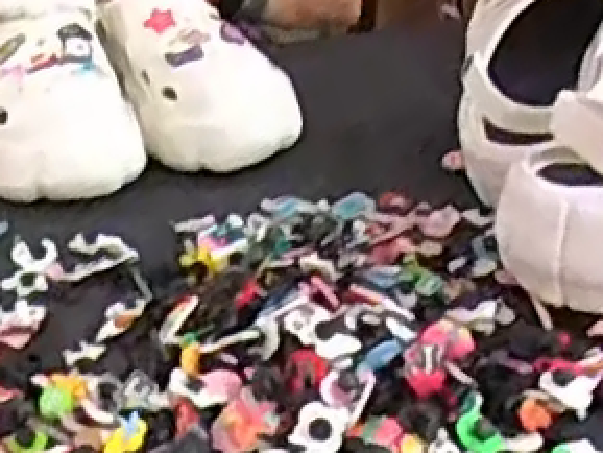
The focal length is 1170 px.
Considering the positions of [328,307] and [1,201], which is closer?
[328,307]

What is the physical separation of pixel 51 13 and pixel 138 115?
0.101 meters

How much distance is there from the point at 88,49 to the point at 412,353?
1.230 ft

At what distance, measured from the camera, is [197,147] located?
83.3 cm

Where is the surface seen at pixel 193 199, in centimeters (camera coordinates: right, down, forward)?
(-7.7, -1.9, 82.9)

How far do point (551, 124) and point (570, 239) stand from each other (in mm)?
81

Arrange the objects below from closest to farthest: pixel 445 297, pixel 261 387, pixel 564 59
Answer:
pixel 261 387
pixel 445 297
pixel 564 59

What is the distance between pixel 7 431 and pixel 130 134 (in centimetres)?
30.7

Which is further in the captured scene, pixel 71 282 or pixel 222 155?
pixel 222 155

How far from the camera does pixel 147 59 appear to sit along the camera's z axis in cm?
86.2

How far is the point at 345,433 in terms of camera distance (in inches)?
22.59

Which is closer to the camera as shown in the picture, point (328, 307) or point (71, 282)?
point (328, 307)

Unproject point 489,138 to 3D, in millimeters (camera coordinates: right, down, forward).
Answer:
(119, -55, 752)

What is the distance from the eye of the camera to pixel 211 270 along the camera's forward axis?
0.717m

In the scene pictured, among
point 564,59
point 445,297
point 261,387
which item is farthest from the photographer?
point 564,59

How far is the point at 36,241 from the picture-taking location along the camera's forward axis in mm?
765

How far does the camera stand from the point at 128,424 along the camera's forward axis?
585mm

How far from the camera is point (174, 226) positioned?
2.570ft

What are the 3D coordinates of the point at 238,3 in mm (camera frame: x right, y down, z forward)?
(-56, -200, 1060)

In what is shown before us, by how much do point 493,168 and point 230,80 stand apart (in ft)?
0.702

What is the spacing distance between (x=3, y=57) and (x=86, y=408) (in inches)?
13.53

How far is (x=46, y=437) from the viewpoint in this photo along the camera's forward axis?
58.1cm

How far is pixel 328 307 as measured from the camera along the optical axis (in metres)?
0.647
